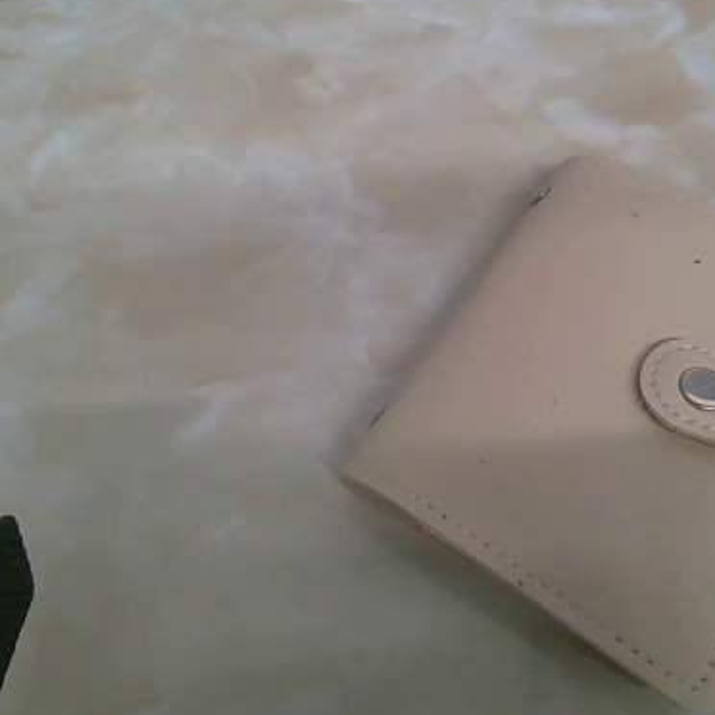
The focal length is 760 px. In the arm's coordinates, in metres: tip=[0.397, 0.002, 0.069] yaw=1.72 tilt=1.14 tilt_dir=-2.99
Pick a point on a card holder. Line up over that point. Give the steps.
Card holder: pixel (612, 414)
Where the gripper would land: (392, 668)
Gap right in the image ≈ 0.044 m
Gap up in the image ≈ 0.044 m
Image right, in the arm's axes = (cos(yaw), sin(yaw)) = (cos(1.72), sin(1.72)) = (-0.149, 0.989)
Image up, in the arm's axes = (-sin(yaw), cos(yaw)) = (-0.989, -0.149)
Move = gap right × image right + gap up × image up = 0.044 × (-0.149, 0.989) + 0.044 × (-0.989, -0.149) = (-0.050, 0.037) m
Goal = tip + move = (0.397, 0.002) + (-0.050, 0.037) = (0.347, 0.039) m
Length of the move = √((-0.050)² + 0.037²) = 0.062 m
Already lined up (within 0.02 m)? 0.062 ≥ 0.02, so no
